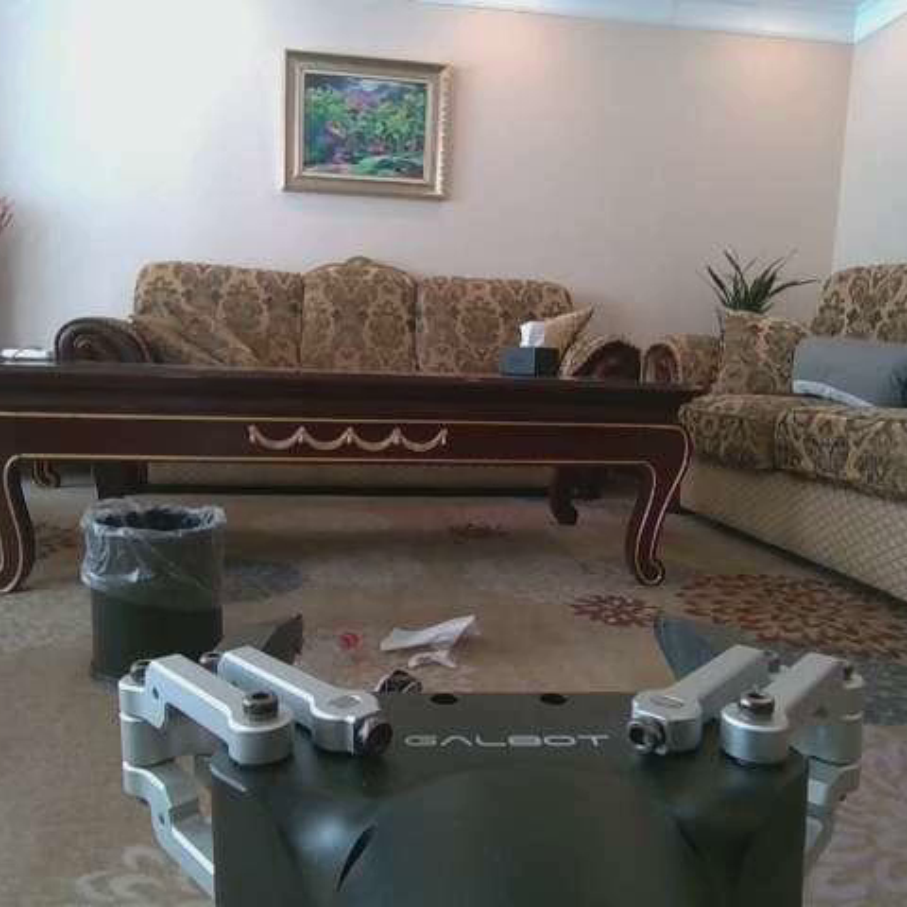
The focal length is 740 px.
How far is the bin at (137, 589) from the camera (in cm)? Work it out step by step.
Actual span ≈ 20.0 cm
Edges: (91, 589), (220, 589)
Apparent span = 220 − 91 = 129 px
Depth = focal length × actual span ÷ apparent span = 740 × 20.0 ÷ 129 = 114.7 cm
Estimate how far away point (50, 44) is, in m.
3.371
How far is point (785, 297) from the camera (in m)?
3.984
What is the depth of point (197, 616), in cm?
122.9
